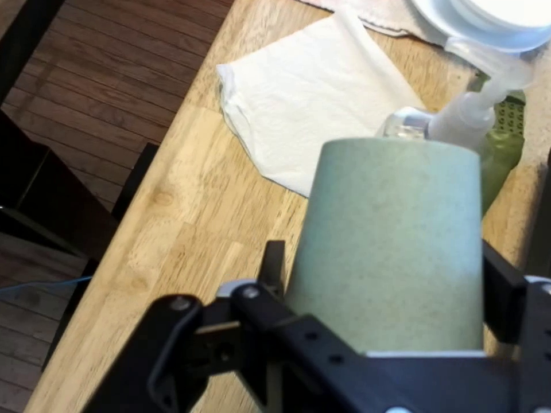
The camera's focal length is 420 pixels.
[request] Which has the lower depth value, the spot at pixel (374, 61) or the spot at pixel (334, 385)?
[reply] The nearer one is the spot at pixel (334, 385).
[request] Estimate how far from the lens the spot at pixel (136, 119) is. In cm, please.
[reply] About 128.9 centimetres.
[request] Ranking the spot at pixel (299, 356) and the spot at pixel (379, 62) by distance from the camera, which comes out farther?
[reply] The spot at pixel (379, 62) lies farther out.
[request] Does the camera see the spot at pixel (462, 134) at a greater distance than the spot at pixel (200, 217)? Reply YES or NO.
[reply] NO
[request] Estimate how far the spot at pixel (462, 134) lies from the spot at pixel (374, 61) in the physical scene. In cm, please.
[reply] They're about 18.6 centimetres apart.
